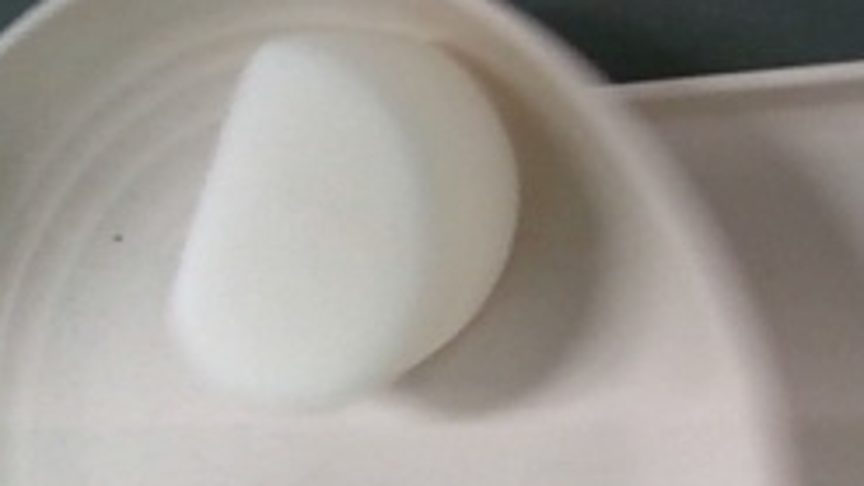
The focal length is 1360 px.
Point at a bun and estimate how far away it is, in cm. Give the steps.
Location: (337, 222)
Edge pixels: (301, 406), (403, 50)
Size in pixels = √((403 − 301)² + (406 − 50)²) = 370 px
True size ≈ 5.9 cm
Distance from the camera = focal length × true size / size in pixels = 1360 × 5.9 / 370 = 21.7 cm
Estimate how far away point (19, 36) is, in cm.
26.1
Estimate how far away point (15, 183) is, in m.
0.27
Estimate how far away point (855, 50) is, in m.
0.24
